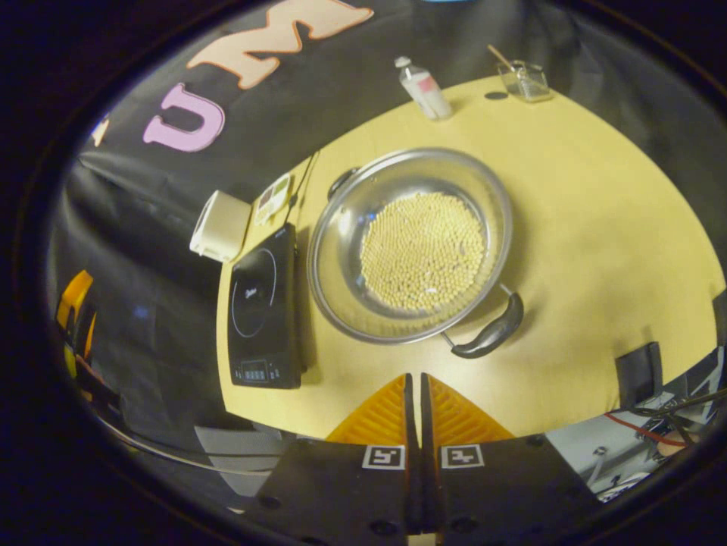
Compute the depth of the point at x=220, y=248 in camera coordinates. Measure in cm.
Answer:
68.4
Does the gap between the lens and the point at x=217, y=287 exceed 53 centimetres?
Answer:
yep
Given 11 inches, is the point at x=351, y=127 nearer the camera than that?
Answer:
nope
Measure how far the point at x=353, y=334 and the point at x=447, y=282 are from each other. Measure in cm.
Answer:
13.6
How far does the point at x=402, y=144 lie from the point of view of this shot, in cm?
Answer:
44.1
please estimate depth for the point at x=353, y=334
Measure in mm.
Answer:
252
